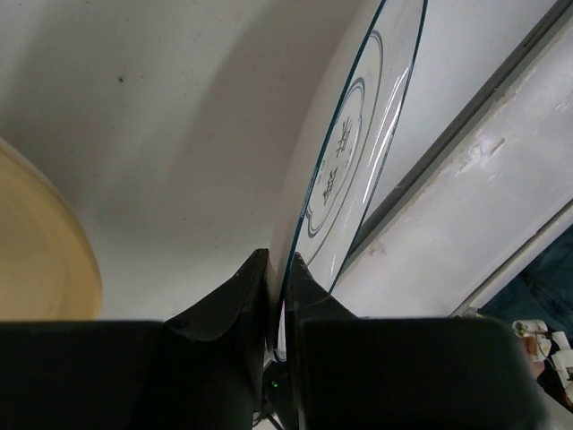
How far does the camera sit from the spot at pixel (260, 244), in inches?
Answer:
It's roughly 9.5 in from the lens.
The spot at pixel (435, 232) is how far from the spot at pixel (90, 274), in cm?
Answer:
approx 33.5 cm
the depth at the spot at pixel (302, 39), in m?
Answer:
0.162 m or so.
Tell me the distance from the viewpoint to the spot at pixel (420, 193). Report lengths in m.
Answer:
0.305 m or so.
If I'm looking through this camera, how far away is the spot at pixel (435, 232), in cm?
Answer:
Roughly 37.6 cm.
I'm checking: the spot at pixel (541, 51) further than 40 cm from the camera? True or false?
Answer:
false
